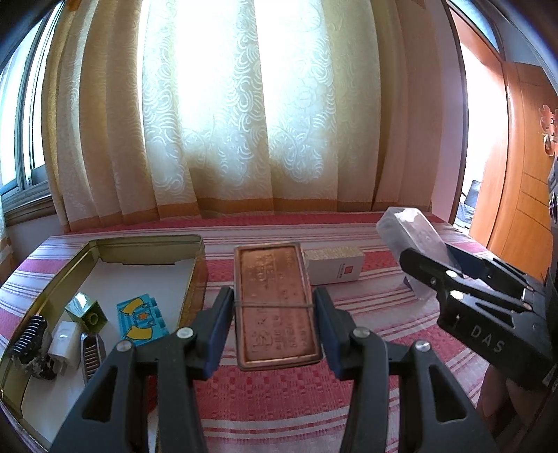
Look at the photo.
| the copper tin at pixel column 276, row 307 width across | 4.1 cm. |
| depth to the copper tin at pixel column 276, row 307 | 10.6 cm. |
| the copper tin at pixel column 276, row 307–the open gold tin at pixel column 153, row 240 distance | 22.9 cm. |
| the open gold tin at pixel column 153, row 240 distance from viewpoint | 26.2 cm. |
